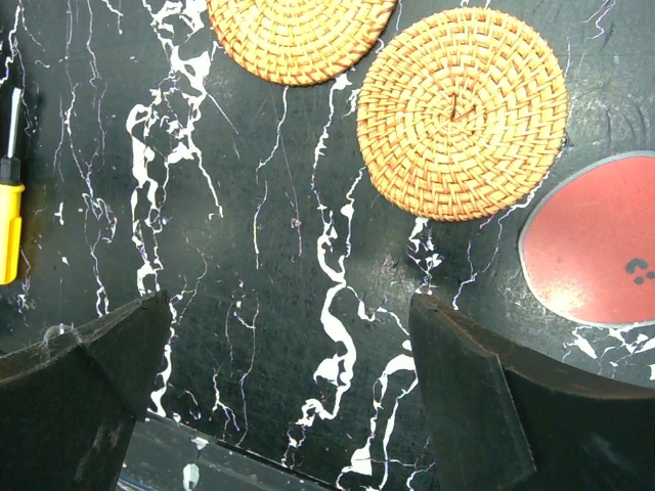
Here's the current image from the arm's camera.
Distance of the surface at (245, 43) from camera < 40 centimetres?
yes
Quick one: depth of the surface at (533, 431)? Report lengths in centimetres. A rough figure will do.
7 centimetres
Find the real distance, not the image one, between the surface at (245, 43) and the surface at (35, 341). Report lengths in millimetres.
287 millimetres
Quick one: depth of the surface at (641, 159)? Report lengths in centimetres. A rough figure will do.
20 centimetres
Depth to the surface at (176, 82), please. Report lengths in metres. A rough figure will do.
0.26 metres
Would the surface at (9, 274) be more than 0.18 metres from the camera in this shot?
yes
